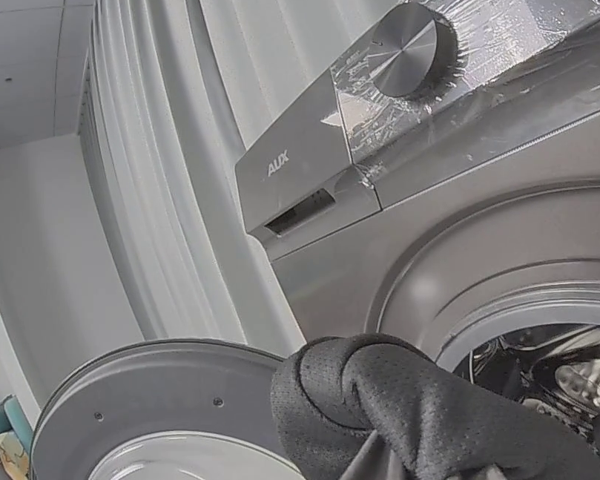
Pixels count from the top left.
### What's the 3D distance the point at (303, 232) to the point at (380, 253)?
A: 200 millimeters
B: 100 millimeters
B

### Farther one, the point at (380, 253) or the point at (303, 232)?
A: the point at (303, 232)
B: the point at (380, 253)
A

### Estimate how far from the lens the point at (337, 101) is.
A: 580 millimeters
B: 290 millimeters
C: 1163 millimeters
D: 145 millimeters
B

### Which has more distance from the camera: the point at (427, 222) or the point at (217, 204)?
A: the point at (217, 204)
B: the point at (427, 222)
A

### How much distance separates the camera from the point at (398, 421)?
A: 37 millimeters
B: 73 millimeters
B

